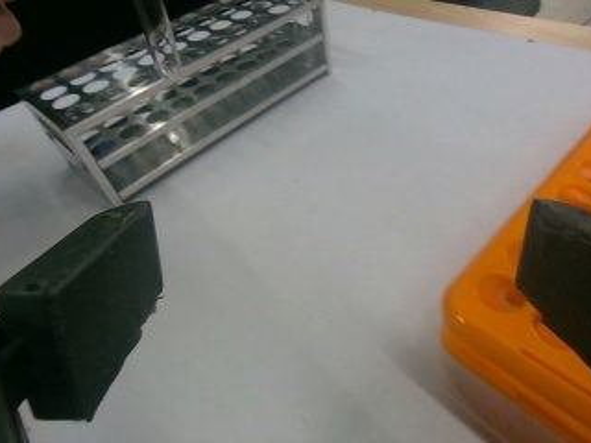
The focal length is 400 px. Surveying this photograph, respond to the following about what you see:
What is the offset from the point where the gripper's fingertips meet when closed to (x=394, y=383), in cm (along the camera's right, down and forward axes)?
(3.3, 6.9, 7.3)

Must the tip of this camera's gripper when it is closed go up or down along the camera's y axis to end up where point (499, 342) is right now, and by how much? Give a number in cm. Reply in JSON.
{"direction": "down", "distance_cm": 3.8}

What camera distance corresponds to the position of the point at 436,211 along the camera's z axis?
25.3 centimetres

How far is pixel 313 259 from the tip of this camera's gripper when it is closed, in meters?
0.133

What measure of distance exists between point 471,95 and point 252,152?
7.61 inches

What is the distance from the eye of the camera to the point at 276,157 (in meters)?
0.321

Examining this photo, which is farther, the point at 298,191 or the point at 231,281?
the point at 298,191

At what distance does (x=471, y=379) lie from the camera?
180 mm

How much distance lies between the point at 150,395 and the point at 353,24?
448mm

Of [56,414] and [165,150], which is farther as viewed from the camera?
[165,150]

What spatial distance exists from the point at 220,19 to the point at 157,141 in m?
0.128

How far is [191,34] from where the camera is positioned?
1.101ft

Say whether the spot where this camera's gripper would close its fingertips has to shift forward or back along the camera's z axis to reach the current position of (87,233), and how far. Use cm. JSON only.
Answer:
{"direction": "back", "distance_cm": 3.3}

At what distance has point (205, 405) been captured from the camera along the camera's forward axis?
194mm

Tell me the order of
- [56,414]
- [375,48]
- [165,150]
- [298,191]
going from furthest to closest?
1. [375,48]
2. [165,150]
3. [298,191]
4. [56,414]

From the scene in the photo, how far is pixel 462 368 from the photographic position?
184 millimetres

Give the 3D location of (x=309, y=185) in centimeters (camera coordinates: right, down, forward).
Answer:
(1.0, -2.6, 29.2)

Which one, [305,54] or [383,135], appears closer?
[383,135]

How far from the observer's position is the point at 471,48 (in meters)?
0.392

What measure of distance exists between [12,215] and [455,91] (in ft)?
1.256

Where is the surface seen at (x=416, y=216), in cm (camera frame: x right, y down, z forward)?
(7.7, -0.3, 25.4)

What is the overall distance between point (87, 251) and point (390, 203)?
0.219 meters

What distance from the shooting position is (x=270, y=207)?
283 millimetres

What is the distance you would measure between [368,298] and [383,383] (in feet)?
0.155

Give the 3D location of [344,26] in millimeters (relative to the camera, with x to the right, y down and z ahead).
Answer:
(59, -233, 476)

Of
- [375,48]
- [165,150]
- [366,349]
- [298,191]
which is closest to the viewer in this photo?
[366,349]

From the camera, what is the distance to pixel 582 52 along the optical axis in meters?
0.353
